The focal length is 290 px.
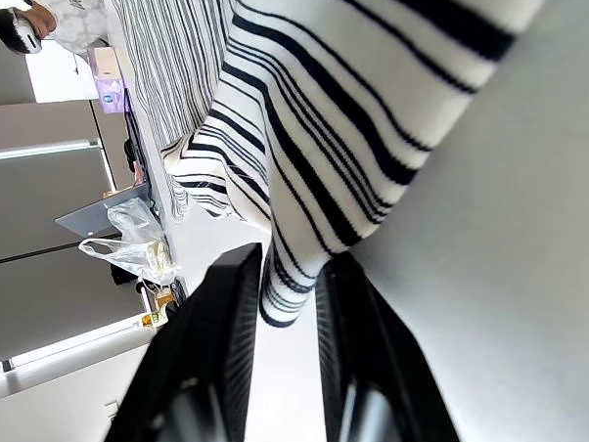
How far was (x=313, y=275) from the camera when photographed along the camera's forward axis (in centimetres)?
7.8

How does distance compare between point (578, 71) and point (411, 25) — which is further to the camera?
point (411, 25)

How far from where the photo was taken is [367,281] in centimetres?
7.2

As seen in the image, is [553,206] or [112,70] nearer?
[553,206]

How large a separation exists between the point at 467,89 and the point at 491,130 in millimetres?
10

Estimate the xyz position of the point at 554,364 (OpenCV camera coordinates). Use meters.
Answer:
(0.056, 0.031, 0.062)

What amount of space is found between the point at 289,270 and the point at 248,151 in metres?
0.068

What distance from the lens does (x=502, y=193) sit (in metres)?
0.065

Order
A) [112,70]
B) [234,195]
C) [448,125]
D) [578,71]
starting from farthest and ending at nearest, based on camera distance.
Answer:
[112,70]
[234,195]
[448,125]
[578,71]

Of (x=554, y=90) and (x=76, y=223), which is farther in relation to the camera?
(x=76, y=223)

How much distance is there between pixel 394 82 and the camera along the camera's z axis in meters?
0.075

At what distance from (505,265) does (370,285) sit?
0.099ft

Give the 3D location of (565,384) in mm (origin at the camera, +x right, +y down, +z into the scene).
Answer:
(58, 35, 61)

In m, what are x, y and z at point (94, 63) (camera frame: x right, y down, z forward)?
(-0.478, -0.376, 0.728)

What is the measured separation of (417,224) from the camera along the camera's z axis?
7.8 cm

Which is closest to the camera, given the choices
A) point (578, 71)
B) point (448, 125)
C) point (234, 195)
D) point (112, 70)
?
point (578, 71)

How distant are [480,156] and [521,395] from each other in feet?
0.189

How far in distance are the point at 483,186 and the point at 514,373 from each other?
4.6 cm

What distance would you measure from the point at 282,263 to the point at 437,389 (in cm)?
4.6

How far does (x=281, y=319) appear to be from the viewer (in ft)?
0.309

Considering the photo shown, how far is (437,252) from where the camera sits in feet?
0.254

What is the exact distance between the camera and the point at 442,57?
6.7 centimetres

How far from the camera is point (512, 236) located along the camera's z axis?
0.065m
